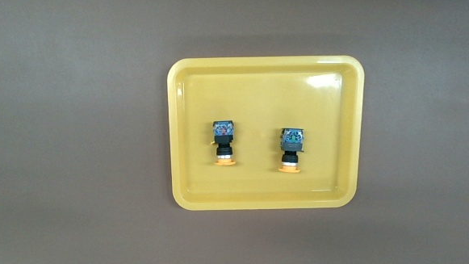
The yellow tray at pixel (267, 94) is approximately 33.7 cm in width.
